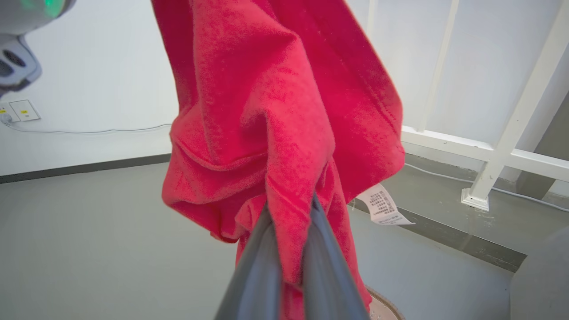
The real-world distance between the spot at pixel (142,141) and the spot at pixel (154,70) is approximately 34.0 centimetres.
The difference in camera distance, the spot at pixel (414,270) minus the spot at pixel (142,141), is -44.8 centimetres.
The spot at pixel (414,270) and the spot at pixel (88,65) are 128.1 centimetres apart.
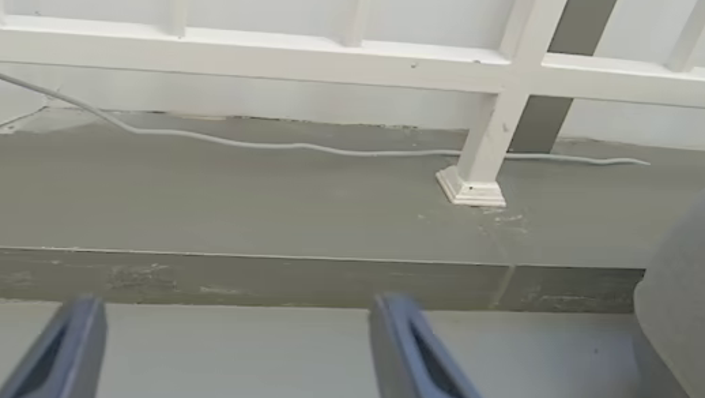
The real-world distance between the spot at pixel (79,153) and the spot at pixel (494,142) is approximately 52.0 centimetres.
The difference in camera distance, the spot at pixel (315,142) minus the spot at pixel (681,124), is -21.8 centimetres.
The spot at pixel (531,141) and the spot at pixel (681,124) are 26.3 centimetres apart.
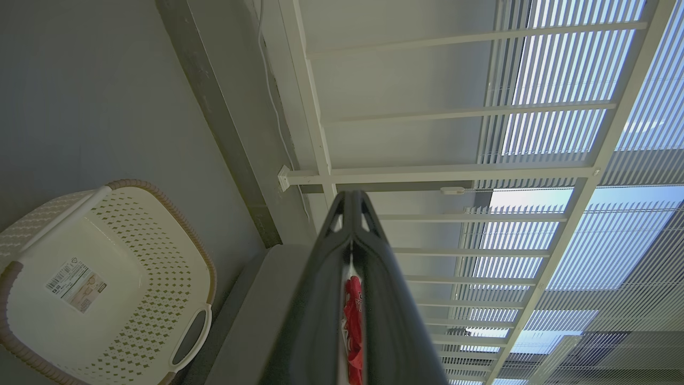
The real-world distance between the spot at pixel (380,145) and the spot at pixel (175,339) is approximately 89.2 centimetres.
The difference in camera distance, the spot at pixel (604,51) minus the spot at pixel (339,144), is -46.6 centimetres.
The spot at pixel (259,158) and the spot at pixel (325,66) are 41.2 centimetres apart.
